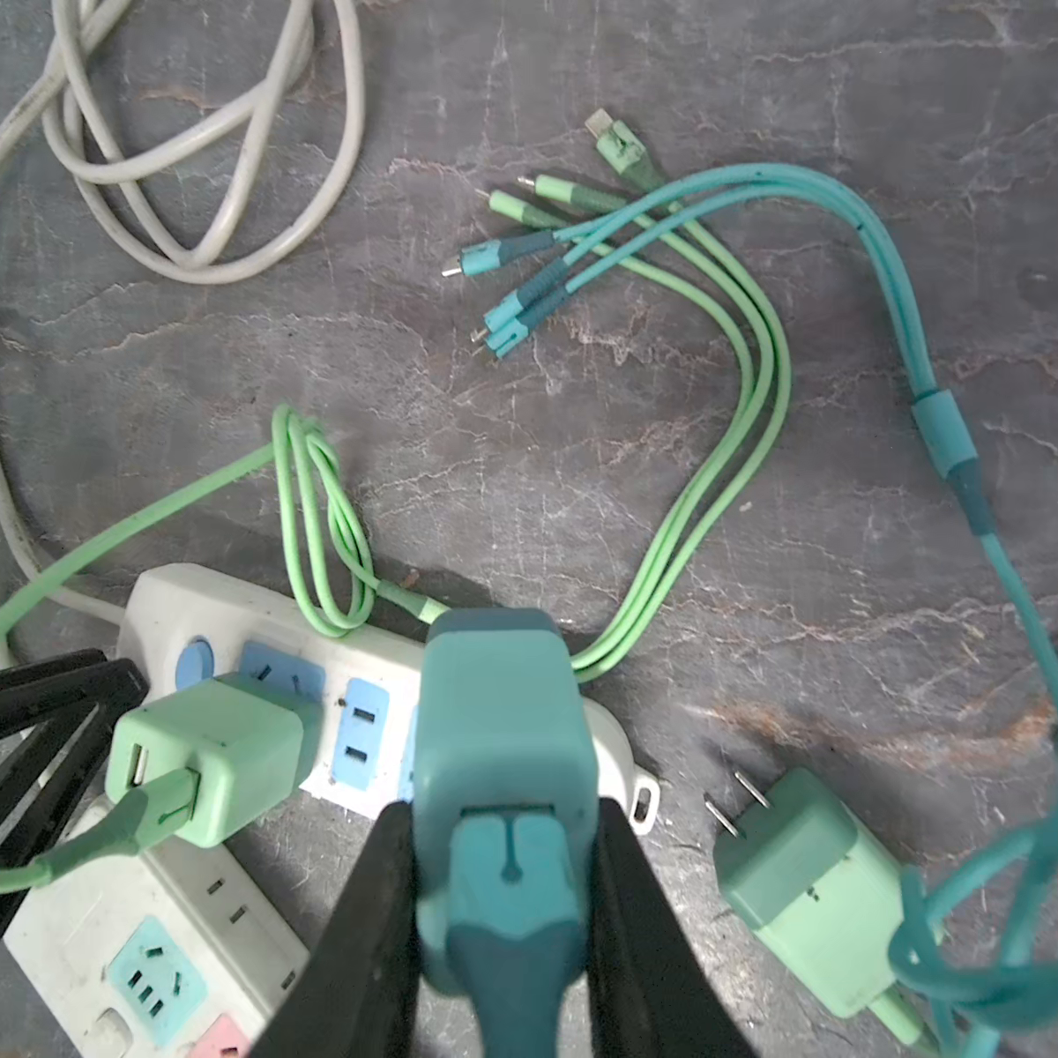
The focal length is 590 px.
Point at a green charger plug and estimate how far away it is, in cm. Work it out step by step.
Position in the image: (806, 875)
Edge pixels: (782, 960), (891, 856)
Size in the image = √((891 - 782)² + (960 - 856)²) = 151 px
Actual size ≈ 4.1 cm
Distance = focal length × actual size / size in the image = 590 × 4.1 / 151 = 16.0 cm
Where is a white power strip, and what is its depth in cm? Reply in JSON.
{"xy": [206, 626], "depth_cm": 21.1}
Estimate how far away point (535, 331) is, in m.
0.210
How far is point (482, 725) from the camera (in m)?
0.083
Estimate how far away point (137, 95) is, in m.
0.253
